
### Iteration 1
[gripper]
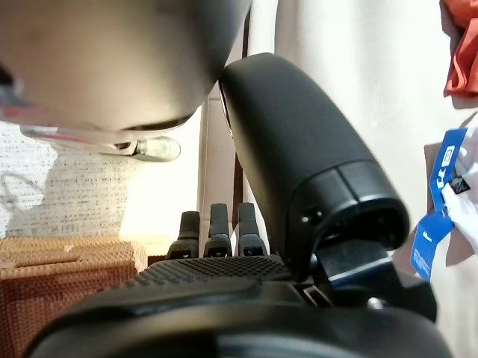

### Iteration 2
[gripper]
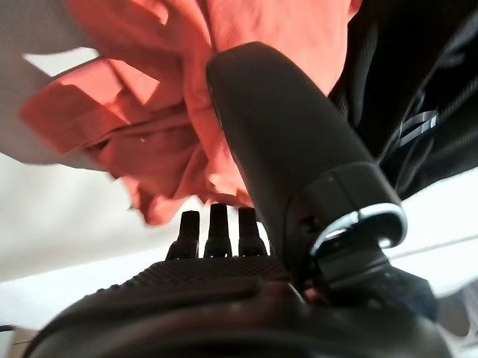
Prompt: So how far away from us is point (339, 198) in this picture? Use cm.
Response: 5.1 cm

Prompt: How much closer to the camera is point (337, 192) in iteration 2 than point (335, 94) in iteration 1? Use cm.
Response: 24.8 cm

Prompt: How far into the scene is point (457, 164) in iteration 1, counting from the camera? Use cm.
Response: 29.4 cm

